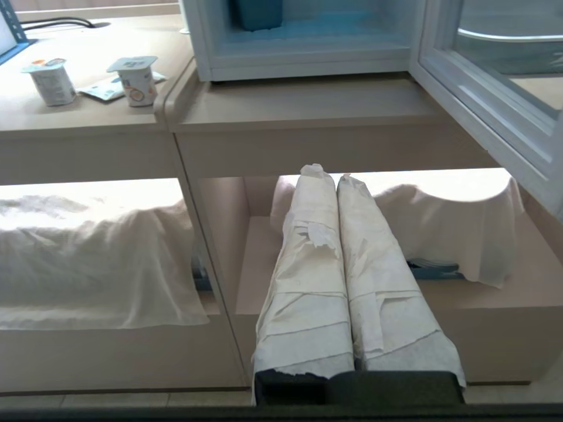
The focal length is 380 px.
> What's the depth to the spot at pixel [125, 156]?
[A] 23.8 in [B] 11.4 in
[A] 23.8 in
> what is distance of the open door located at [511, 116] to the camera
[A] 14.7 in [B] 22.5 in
[A] 14.7 in
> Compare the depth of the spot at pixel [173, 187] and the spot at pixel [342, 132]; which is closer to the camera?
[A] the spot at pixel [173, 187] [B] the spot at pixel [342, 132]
[B] the spot at pixel [342, 132]
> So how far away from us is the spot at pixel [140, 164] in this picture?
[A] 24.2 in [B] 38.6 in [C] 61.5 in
[A] 24.2 in
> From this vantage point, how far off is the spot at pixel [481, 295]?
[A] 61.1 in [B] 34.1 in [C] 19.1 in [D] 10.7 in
[B] 34.1 in
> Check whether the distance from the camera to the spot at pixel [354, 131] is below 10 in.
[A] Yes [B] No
[B] No
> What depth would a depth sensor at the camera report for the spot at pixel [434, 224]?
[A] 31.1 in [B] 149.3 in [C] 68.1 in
[A] 31.1 in
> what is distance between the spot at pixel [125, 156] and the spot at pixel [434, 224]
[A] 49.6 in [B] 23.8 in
[B] 23.8 in
